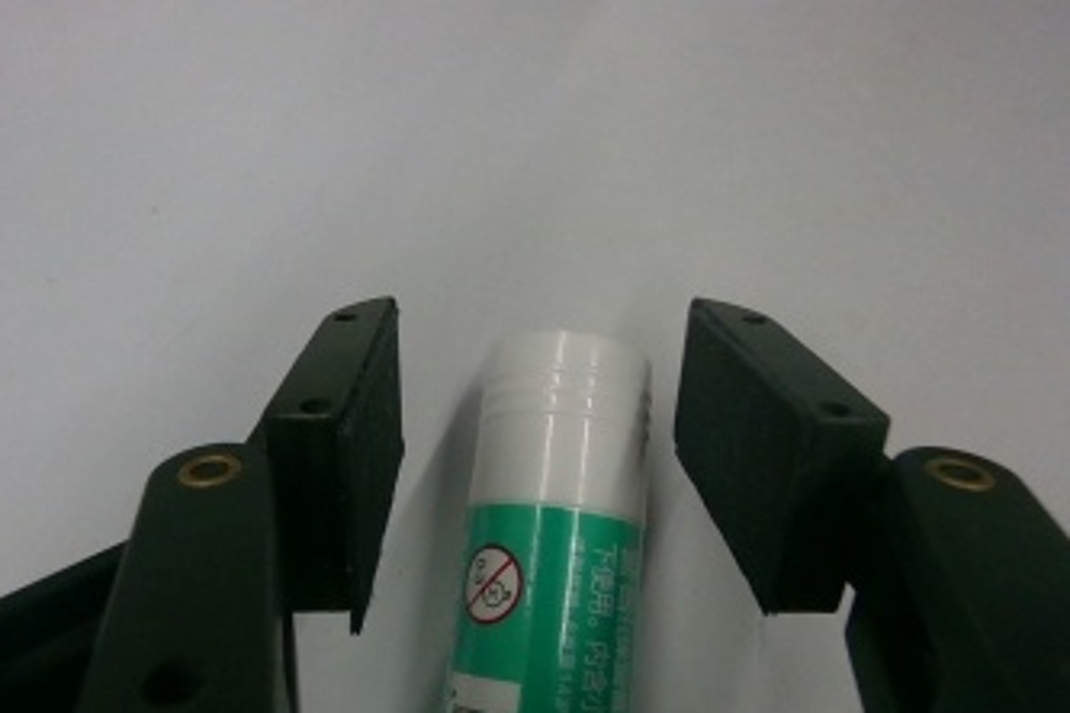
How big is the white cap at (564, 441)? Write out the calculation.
Real span ≈ 2.4 cm
Opposite edges: (557, 502), (577, 336)
Apparent span = √((577 - 557)² + (502 - 336)²) = 167 px
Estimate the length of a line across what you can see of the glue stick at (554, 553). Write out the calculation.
Real span ≈ 2.3 cm
Opposite edges: (468, 548), (641, 559)
Apparent span = √((641 - 468)² + (559 - 548)²) = 173 px
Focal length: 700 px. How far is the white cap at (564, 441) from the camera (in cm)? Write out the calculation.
Depth = focal length · real span / apparent span = 700 · 2.4 / 167 = 10.1 cm
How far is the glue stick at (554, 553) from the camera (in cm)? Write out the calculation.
Depth = focal length · real span / apparent span = 700 · 2.3 / 173 = 9.3 cm
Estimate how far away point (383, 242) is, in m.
0.135
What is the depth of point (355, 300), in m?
0.131
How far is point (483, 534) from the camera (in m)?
0.095
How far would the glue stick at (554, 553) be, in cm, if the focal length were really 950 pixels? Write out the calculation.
Depth = focal length · real span / apparent span = 950 · 2.3 / 173 = 12.6 cm
